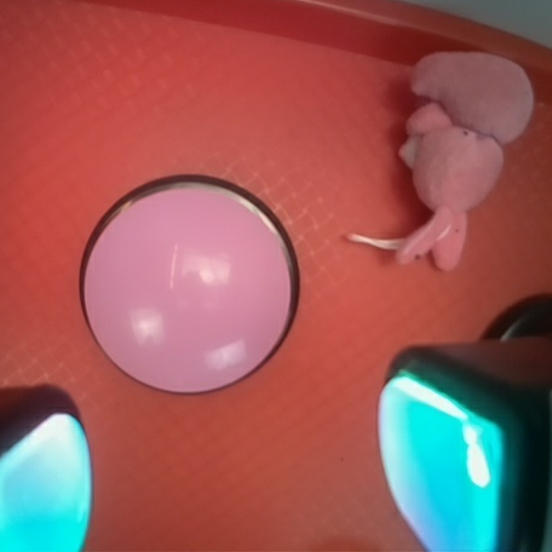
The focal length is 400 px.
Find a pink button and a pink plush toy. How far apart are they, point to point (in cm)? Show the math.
Pink button: pixel (190, 276), depth ≈ 13.5 cm
Pink plush toy: pixel (475, 95), depth ≈ 14.0 cm
Difference across the image ≈ 12.2 cm
Depth difference = 14.0 - 13.5 = 0.5 cm
Distance = √(difference across the image² + depth difference²) = √(12.2² + 0.5²) = 12.2 cm
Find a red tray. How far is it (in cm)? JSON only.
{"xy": [36, 92], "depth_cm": 16.1}
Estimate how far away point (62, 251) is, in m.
0.164
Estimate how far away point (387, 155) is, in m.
0.171
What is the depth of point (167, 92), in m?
0.164
